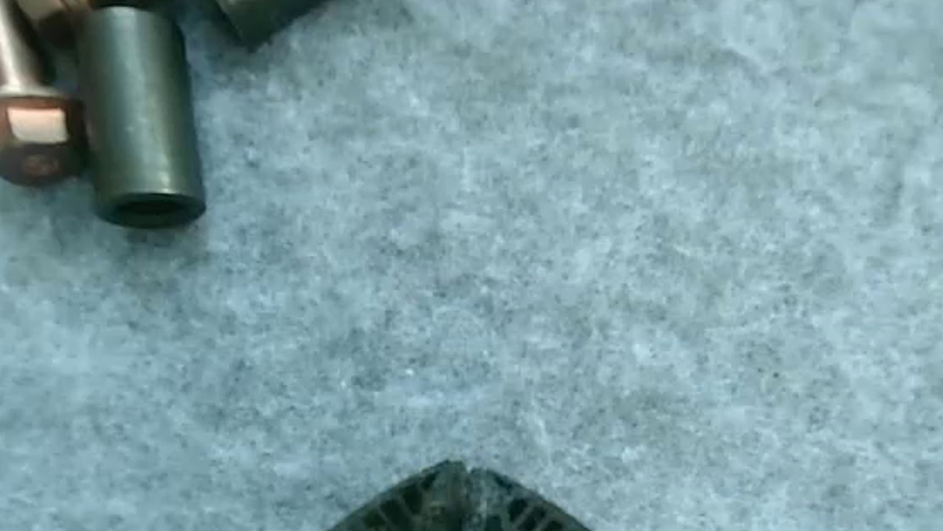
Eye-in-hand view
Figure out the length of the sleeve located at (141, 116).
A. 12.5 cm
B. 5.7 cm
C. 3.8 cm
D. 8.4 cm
C.
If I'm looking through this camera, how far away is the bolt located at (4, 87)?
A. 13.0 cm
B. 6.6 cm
A.
